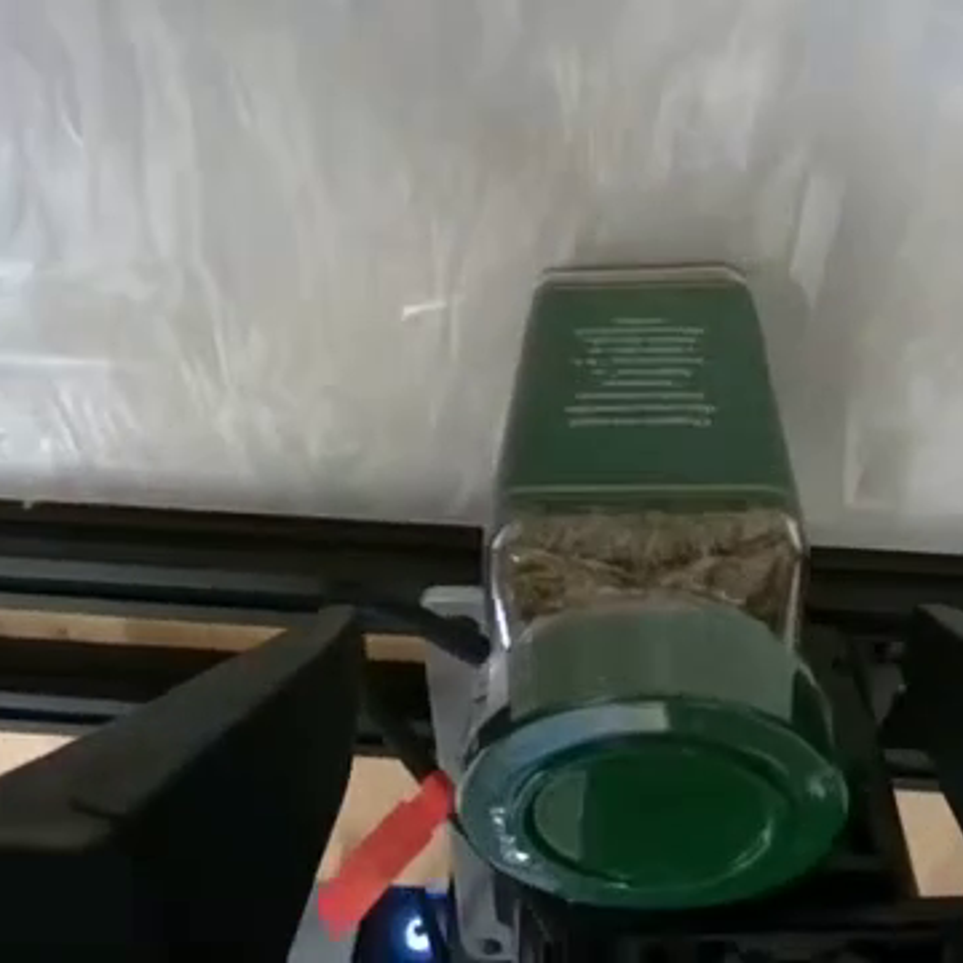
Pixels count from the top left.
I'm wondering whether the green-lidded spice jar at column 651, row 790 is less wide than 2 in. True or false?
True.
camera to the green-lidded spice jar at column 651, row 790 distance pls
~3.9 in.
